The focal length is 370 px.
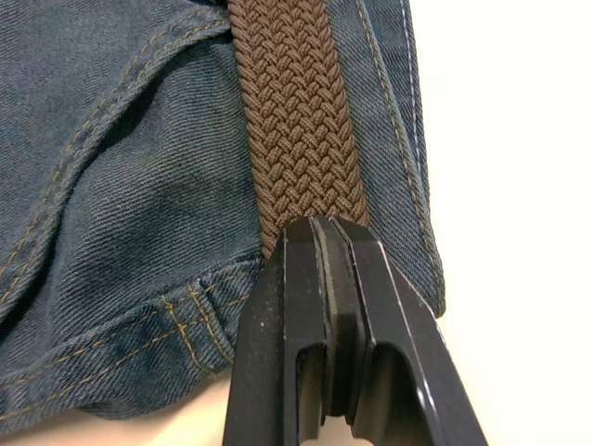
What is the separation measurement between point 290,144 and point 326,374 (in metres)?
0.065

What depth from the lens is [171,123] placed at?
103 mm

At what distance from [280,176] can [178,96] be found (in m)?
0.039

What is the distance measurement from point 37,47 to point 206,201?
9.0 centimetres

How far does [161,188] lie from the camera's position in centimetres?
9.6

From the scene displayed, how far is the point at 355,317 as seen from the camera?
0.061 metres

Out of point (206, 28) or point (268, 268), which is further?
point (206, 28)

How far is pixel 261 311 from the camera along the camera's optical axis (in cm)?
6.1

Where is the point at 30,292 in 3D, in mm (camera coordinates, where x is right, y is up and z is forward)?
(-72, -19, 96)

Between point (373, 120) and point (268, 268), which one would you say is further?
point (373, 120)

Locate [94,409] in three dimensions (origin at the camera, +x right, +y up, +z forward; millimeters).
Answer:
(-49, -45, 86)

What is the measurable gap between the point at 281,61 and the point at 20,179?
0.088m

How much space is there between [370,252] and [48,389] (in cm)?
7.6

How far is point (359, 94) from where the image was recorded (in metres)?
0.112

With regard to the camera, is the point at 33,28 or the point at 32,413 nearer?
the point at 32,413

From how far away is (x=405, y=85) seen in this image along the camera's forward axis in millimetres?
120

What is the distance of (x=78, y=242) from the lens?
87mm

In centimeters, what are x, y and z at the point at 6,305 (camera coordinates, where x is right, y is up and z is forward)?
(-7.8, -2.3, 9.7)

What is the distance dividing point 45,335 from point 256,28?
10.3 cm

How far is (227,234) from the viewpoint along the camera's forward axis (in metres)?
0.101

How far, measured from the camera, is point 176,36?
0.114 metres
